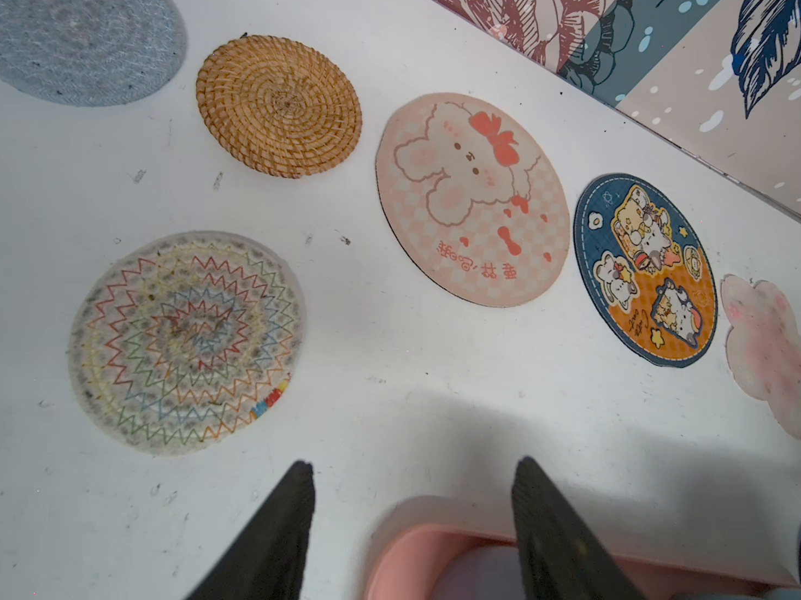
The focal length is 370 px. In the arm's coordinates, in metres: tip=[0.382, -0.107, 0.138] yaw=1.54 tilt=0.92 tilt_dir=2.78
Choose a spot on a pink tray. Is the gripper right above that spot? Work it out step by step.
Pink tray: pixel (416, 557)
Going straight down, the gripper lands at: (322, 447)
Error right in the image ≈ 0.054 m
Error up in the image ≈ -0.051 m
Image right, in the arm's axes = (cos(yaw), sin(yaw)) = (cos(1.54), sin(1.54)) = (0.031, 1.000)
Image up, in the arm's axes = (-sin(yaw), cos(yaw)) = (-1.000, 0.031)
Move = error right × image right + error up × image up = 0.054 × (0.031, 1.000) + (-0.051) × (-1.000, 0.031) = (0.053, 0.052) m
Goal = tip + move = (0.382, -0.107) + (0.053, 0.052) = (0.435, -0.055) m
Distance to move = √(0.053² + 0.052²) = 0.074 m
Lined up (within 0.02 m)? 0.074 ≥ 0.02, so no
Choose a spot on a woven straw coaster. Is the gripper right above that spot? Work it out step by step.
Woven straw coaster: pixel (277, 100)
Going straight down, the gripper lands at: (322, 447)
Error right in the image ≈ -0.050 m
Error up in the image ≈ 0.205 m
Image right, in the arm's axes = (cos(yaw), sin(yaw)) = (cos(1.54), sin(1.54)) = (0.031, 1.000)
Image up, in the arm's axes = (-sin(yaw), cos(yaw)) = (-1.000, 0.031)
Move = error right × image right + error up × image up = -0.050 × (0.031, 1.000) + 0.205 × (-1.000, 0.031) = (-0.207, -0.044) m
Goal = tip + move = (0.382, -0.107) + (-0.207, -0.044) = (0.175, -0.151) m
Distance to move = √((-0.207)² + (-0.044)²) = 0.212 m
Lined up (within 0.02 m)? 0.212 ≥ 0.02, so no
